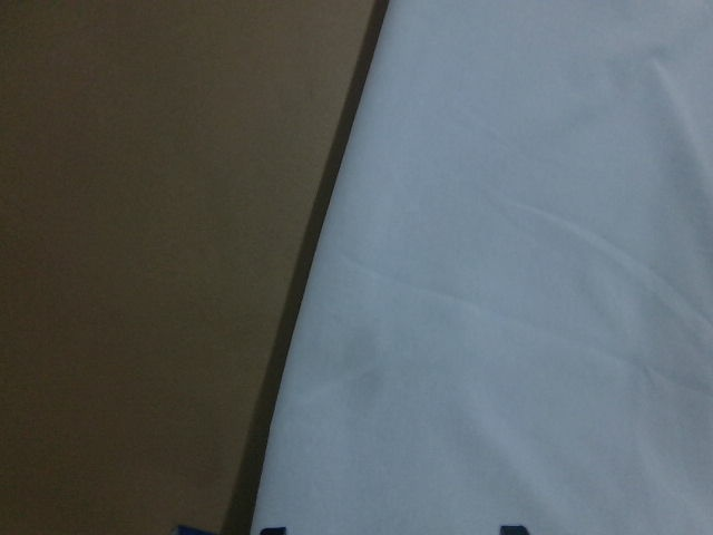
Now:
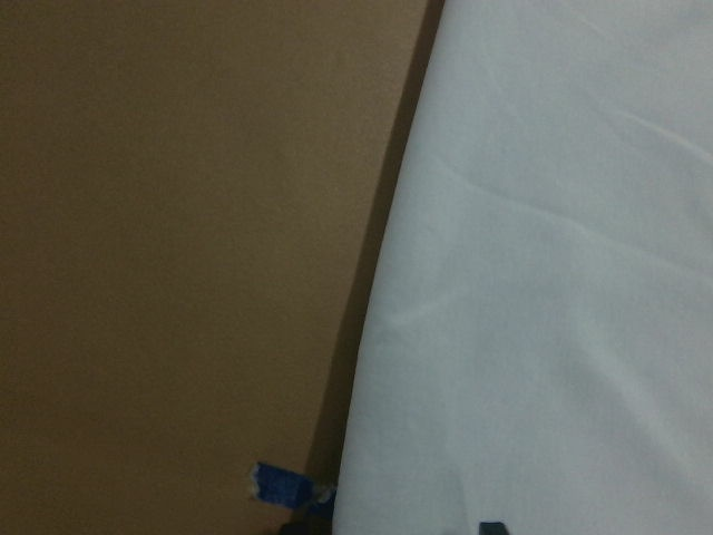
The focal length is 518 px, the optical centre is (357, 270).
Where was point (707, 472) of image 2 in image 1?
[588, 518]
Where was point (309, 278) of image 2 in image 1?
[225, 365]
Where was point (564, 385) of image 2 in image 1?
[455, 448]
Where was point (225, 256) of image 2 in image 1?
[150, 350]
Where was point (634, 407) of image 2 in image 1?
[520, 464]
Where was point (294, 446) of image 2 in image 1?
[209, 512]
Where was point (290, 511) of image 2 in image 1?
out of view
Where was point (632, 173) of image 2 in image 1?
[523, 257]
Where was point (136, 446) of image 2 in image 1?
[68, 518]
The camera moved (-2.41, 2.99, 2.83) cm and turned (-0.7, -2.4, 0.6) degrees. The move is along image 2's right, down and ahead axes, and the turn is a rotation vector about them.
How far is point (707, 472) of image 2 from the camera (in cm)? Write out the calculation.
Match in image 1: (588, 518)
Lens distortion: small
With the camera's turn undone = (588, 518) rotated by (0.7, 2.4, -0.6) degrees = (616, 513)
Disparity in x = 616 - 707 = -91 px
Pixels from centre = 616 - 357 = 259 px
Depth = (focal length * move right - pixels from centre * move ahead) / disparity = (518 * (-2.41) - 259 * 2.83) / (-91) = (-1248.38 - 732.97) / (-91) = -1981.35 / (-91) = 21.8 cm
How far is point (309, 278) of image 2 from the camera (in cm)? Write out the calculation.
Match in image 1: (225, 365)
Lens distortion: small
With the camera's turn undone = (225, 365) rotated by (0.7, 2.4, -0.6) degrees = (249, 359)
Disparity in y = 359 - 278 = 81 px
Pixels from centre = 359 - 270 = 89 px
Depth = (focal length * move down - pixels from centre * move ahead) / disparity = (518 * 2.99 - 89 * 2.83) / 81 = (1548.82 - 251.87) / 81 = 1296.95 / 81 = 16.0 cm
